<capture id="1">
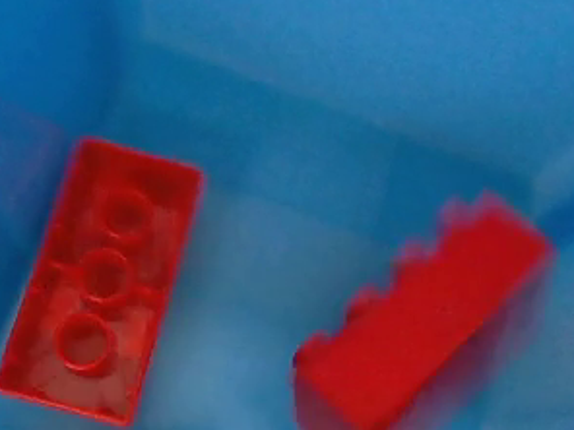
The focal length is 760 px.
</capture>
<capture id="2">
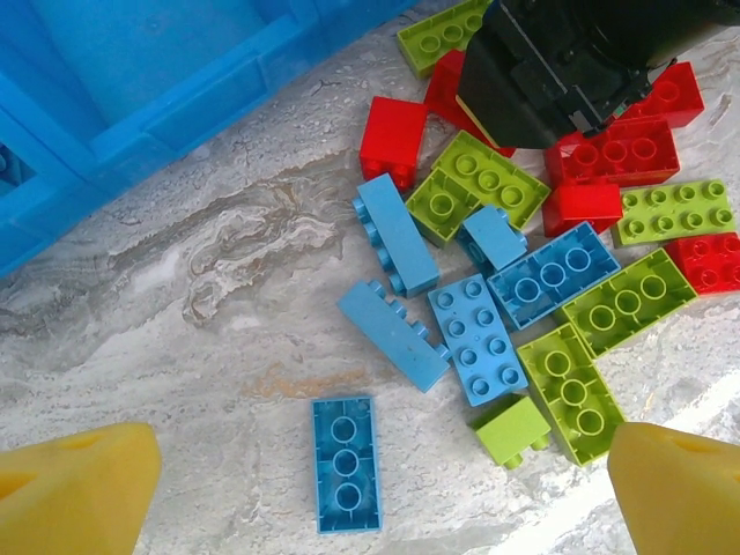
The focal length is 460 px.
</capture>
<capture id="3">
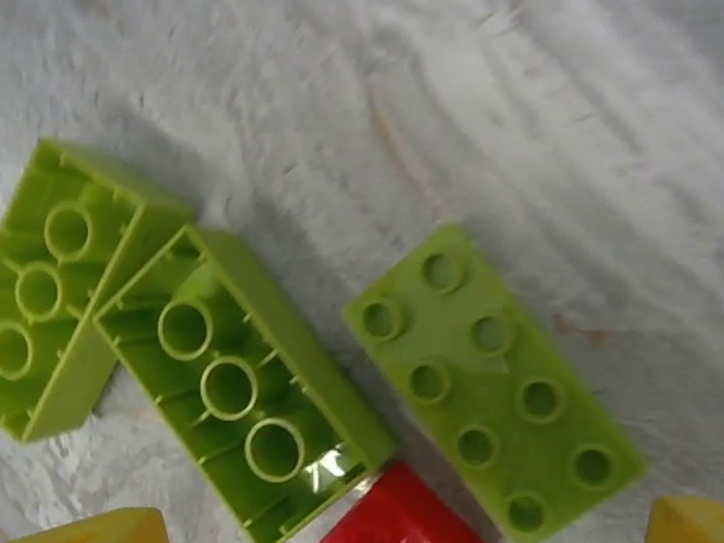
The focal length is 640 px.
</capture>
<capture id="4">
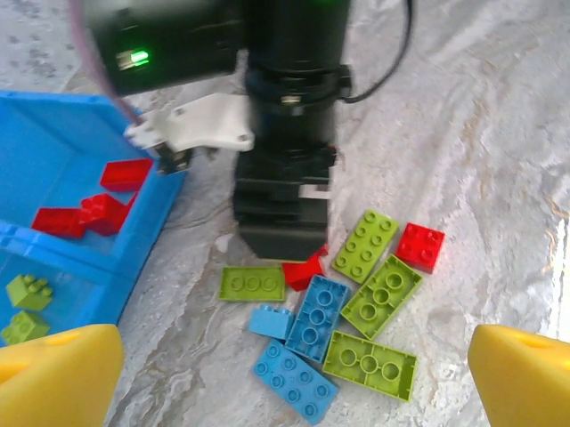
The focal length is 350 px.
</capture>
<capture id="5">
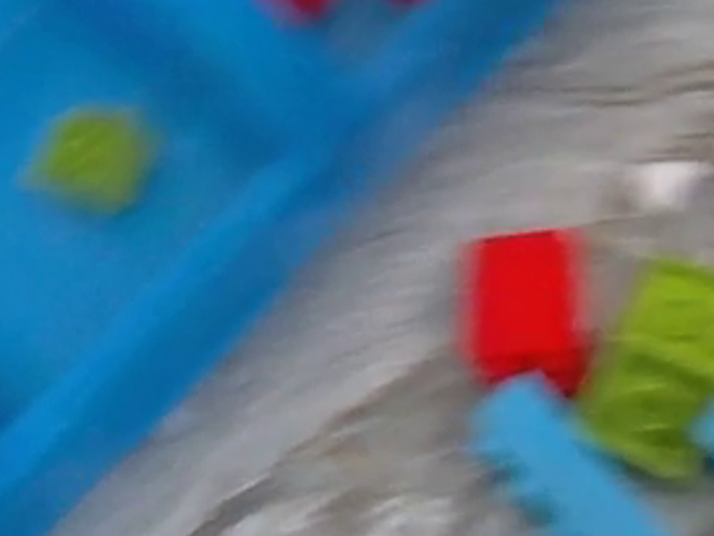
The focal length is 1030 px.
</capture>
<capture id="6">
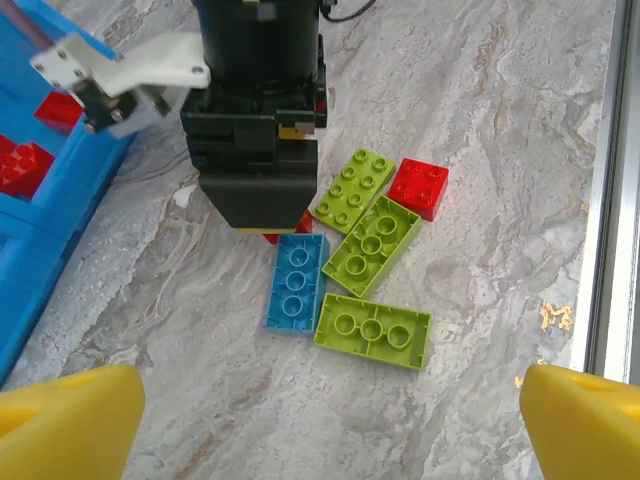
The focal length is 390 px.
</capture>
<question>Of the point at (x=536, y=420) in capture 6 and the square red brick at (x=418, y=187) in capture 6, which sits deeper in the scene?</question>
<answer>The square red brick at (x=418, y=187) in capture 6, by depth.</answer>
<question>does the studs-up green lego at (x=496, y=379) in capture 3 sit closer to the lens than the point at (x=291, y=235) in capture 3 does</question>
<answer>Yes.</answer>
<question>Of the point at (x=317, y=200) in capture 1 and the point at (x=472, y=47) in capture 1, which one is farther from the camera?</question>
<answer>That's the point at (x=317, y=200) in capture 1.</answer>
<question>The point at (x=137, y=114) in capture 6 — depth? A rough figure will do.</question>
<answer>Close to 8 inches.</answer>
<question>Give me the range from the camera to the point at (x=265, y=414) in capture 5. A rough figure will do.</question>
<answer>Roughly 13 inches from the viewpoint.</answer>
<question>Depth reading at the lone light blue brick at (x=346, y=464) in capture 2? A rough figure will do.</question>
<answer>It's 9 inches away.</answer>
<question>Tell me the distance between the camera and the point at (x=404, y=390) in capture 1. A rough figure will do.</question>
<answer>Approximately 6 inches.</answer>
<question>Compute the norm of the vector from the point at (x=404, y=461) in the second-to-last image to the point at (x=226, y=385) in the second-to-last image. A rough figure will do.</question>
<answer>Best guess: 3 inches.</answer>
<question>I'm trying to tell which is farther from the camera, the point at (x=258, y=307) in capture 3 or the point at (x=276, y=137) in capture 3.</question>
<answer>That's the point at (x=276, y=137) in capture 3.</answer>
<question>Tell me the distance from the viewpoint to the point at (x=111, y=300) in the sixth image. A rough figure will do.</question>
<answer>12 inches or so.</answer>
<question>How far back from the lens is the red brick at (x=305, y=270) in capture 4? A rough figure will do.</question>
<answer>11 inches from the camera.</answer>
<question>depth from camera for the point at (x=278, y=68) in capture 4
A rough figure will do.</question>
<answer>That's 7 inches.</answer>
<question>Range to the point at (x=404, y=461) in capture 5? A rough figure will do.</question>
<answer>Around 12 inches.</answer>
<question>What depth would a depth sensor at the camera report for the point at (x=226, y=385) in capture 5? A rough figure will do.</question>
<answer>About 14 inches from the camera.</answer>
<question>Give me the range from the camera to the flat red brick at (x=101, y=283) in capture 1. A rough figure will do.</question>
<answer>That's 7 inches.</answer>
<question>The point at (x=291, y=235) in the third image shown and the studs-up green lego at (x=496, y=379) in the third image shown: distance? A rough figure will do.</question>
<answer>2 inches</answer>
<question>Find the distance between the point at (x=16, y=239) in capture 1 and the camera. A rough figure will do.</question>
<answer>7 inches or so.</answer>
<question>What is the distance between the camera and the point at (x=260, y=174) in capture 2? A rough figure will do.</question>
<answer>The depth is 11 inches.</answer>
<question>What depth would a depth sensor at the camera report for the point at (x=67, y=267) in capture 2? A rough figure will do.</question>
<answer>Its depth is about 11 inches.</answer>
